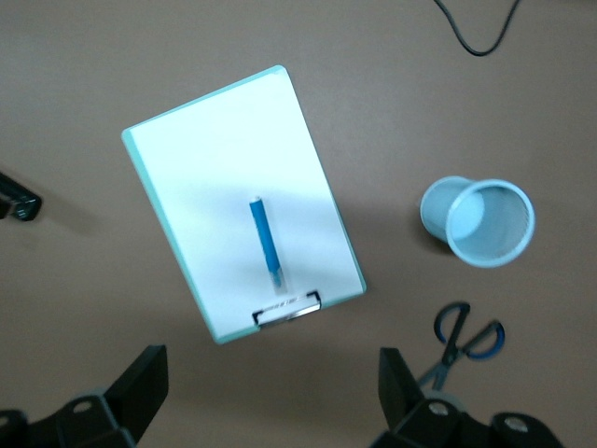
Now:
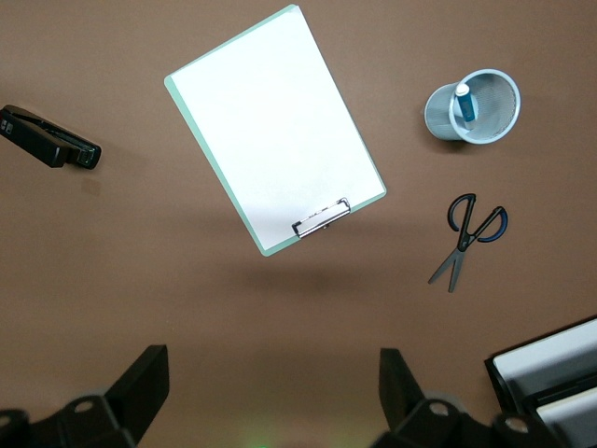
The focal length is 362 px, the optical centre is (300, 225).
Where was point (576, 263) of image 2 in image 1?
[582, 396]
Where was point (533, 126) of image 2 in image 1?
[546, 235]
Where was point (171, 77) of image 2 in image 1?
[130, 131]
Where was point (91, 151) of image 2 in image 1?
[30, 202]
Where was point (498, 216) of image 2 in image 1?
[494, 331]
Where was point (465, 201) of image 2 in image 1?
[456, 310]
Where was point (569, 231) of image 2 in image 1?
[576, 359]
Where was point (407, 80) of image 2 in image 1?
[403, 166]
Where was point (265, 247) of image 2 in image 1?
[218, 334]
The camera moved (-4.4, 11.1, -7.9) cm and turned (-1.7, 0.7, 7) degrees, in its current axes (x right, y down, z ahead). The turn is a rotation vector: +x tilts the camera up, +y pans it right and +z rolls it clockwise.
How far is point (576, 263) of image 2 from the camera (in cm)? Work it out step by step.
Match in image 1: (582, 396)
Lens distortion: small
With the camera's turn undone = (582, 396) rotated by (1.7, -0.7, -7) degrees = (589, 347)
Shift in y = 347 - 263 = 84 px
Pixels from centre = 347 - 225 = 122 px
Depth = (focal length * move down - pixels from centre * move ahead) / shift = (362 * 11.1 - 122 * (-7.9)) / 84 = (4018.2 - (-963.8)) / 84 = 4982 / 84 = 59.3 cm
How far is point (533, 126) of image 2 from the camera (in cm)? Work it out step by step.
Match in image 1: (546, 235)
Lens distortion: small
With the camera's turn undone = (546, 235) rotated by (1.7, -0.7, -7) degrees = (539, 195)
Shift in y = 195 - 126 = 69 px
Pixels from centre = 195 - 225 = -30 px
Depth = (focal length * move down - pixels from centre * move ahead) / shift = (362 * 11.1 - (-30) * (-7.9)) / 69 = (4018.2 - 237) / 69 = 3781.2 / 69 = 54.8 cm
